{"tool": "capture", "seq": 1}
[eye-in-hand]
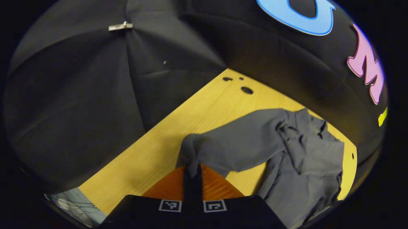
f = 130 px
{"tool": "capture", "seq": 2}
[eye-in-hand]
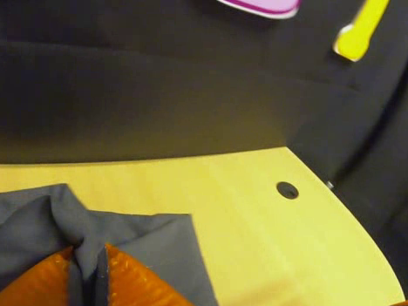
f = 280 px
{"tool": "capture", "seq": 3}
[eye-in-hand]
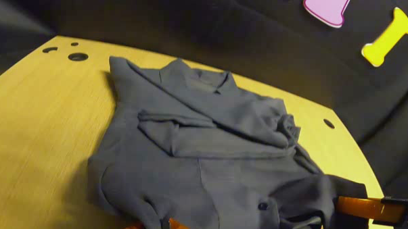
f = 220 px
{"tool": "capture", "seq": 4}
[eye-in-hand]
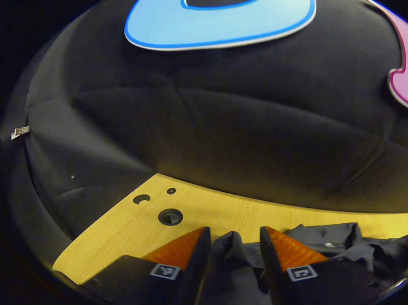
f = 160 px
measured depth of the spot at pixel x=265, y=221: 11.4 inches.
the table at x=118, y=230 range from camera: 10.3 inches.
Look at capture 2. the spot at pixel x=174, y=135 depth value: 16.0 inches.
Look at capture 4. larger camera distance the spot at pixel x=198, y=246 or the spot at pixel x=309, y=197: The spot at pixel x=309, y=197.
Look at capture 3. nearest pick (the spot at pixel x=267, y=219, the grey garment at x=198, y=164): The spot at pixel x=267, y=219.
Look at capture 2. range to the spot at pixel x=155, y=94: 11.9 inches.
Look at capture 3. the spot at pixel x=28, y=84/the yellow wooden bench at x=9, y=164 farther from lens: The spot at pixel x=28, y=84.
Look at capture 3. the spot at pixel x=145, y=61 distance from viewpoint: 22.4 inches.
